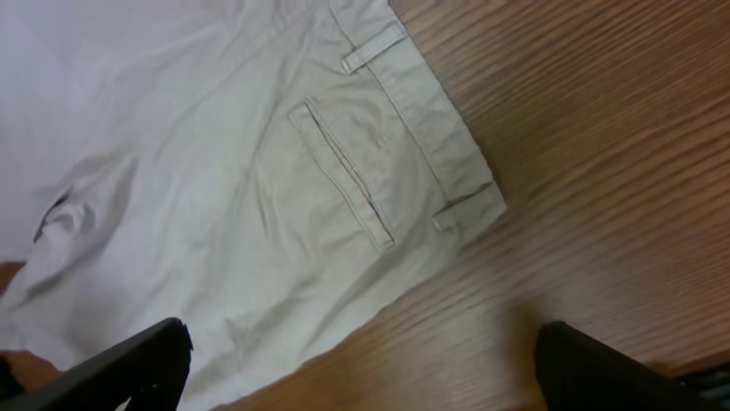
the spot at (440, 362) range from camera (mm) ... 349
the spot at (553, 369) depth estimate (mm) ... 87
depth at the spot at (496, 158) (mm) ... 294
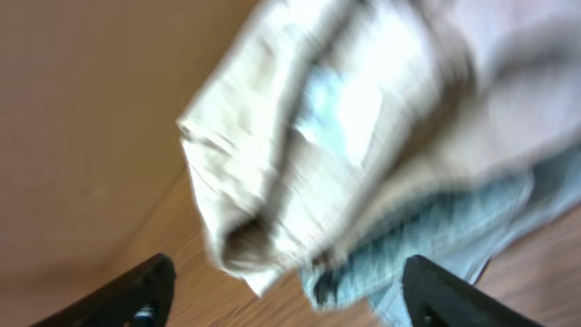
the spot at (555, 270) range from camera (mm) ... 183
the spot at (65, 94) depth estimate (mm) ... 326
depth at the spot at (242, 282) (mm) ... 353
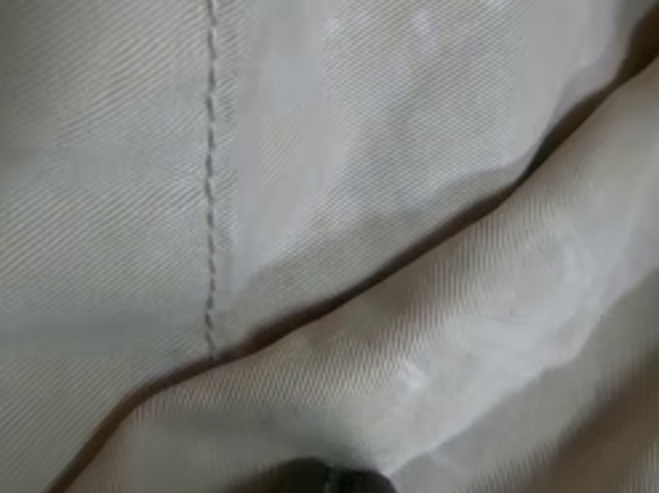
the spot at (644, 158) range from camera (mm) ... 118
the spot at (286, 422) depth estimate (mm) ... 97
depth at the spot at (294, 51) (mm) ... 92
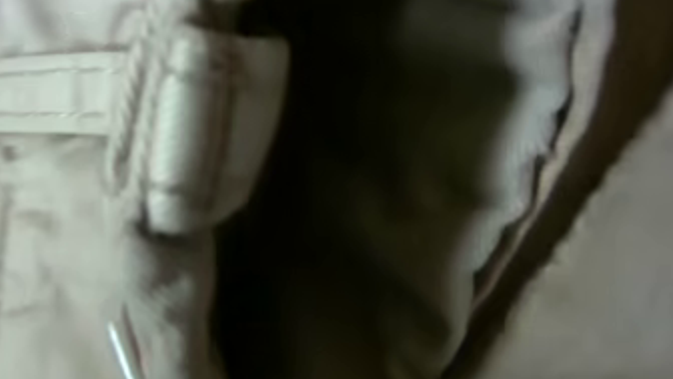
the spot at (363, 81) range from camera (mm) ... 112
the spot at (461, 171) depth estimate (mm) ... 104
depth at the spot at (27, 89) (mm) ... 178
